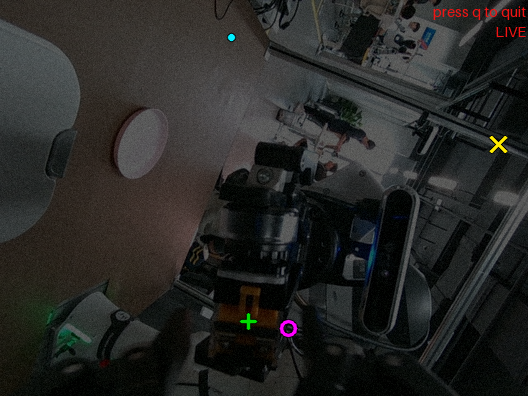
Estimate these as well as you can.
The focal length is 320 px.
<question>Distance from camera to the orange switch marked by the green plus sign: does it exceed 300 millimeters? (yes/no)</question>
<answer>no</answer>
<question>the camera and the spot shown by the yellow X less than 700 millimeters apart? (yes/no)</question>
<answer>no</answer>
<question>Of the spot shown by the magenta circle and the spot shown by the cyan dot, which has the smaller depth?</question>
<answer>the spot shown by the magenta circle</answer>
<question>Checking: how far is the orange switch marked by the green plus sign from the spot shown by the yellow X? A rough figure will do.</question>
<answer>1464 millimeters</answer>
